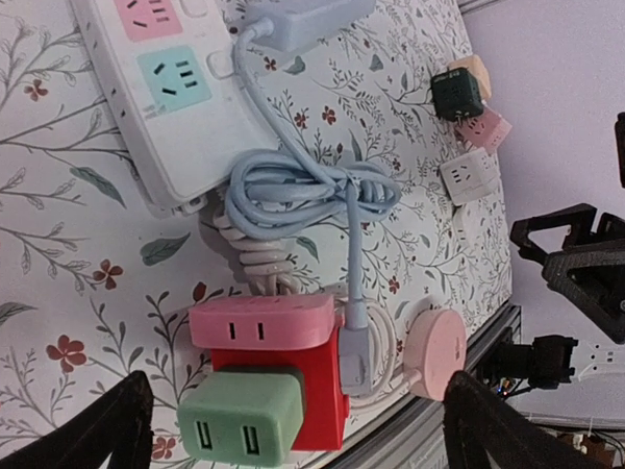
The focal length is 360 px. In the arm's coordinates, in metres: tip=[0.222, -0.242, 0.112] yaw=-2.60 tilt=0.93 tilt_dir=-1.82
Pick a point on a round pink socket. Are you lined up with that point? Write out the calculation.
Round pink socket: at (436, 344)
Where the gripper would land, going straight down: (153, 336)
Offset right in the picture ~ 0.271 m
Offset up in the picture ~ -0.040 m
Picture right, in the arm's axes = (cos(yaw), sin(yaw)) = (cos(-2.60), sin(-2.60)) = (-0.857, -0.516)
Picture up, in the arm's axes = (-sin(yaw), cos(yaw)) = (0.516, -0.857)
Move = offset right * picture right + offset up * picture up = 0.271 * (-0.857, -0.516) + (-0.040) * (0.516, -0.857) = (-0.253, -0.106) m
Target = tip + move = (0.222, -0.242) + (-0.253, -0.106) = (-0.031, -0.348) m
Distance to move = sqrt((-0.253)**2 + (-0.106)**2) = 0.274 m
Lined up (within 0.02 m)? 0.274 >= 0.02, so no
